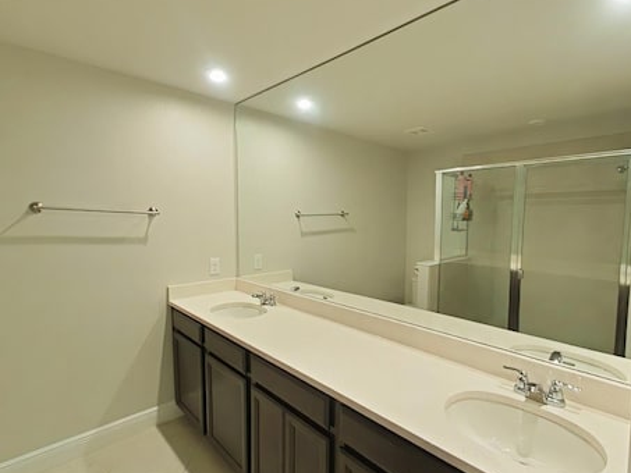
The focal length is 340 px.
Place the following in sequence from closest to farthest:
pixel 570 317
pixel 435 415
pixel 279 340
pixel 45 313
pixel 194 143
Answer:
pixel 435 415 < pixel 570 317 < pixel 279 340 < pixel 45 313 < pixel 194 143

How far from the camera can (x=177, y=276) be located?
2460mm

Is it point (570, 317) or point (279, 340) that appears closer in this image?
point (570, 317)

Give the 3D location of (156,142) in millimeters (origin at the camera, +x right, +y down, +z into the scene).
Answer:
(-1052, -627, 2320)

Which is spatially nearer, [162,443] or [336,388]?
[336,388]

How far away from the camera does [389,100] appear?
2003 millimetres

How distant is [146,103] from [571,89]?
2366 millimetres

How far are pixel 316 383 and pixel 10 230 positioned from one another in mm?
1839

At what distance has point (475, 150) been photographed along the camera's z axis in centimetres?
158

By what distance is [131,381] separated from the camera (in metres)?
2.30

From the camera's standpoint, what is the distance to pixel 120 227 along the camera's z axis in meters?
2.21

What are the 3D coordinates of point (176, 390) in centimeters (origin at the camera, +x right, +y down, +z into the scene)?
(-99, 110, 245)

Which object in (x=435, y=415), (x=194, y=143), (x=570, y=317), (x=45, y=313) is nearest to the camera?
(x=435, y=415)

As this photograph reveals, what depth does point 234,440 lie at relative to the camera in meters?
1.76

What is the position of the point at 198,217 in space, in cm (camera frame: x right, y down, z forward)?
(-85, -14, 253)

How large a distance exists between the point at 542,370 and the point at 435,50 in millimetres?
1509

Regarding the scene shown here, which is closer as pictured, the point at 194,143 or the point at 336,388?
the point at 336,388

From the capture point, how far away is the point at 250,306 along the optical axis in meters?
2.42

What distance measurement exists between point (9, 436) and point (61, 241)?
3.57 ft

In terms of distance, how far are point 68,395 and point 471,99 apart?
2817 millimetres

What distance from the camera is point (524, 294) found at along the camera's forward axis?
1443 millimetres

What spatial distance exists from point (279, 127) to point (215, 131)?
19.1 inches

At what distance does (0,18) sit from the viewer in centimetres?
163
